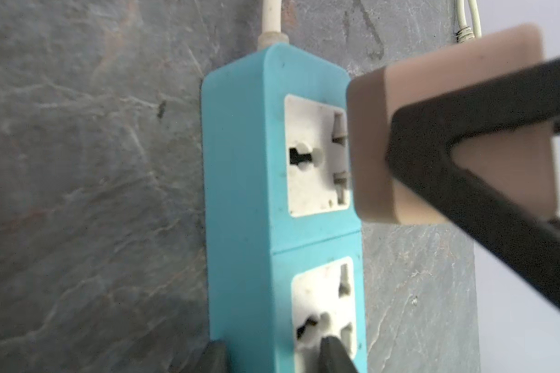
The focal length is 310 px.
In the camera view, does sliding the pink plug @ (495, 63) toward the socket @ (316, 155) mean moving it left or right?
left

Assuming identical actual sizes, which would cover fewer pixels: the pink plug @ (495, 63) or the socket @ (316, 155)?
the socket

Using only one horizontal arrow key, which one, right or left, walks a crosshair from the pink plug @ (495, 63) onto the socket @ (316, 155)?
left

Suppose the photo is turned upside down. Does the blue power strip @ (249, 206) end up nearer the bottom than the pink plug @ (495, 63)?
no

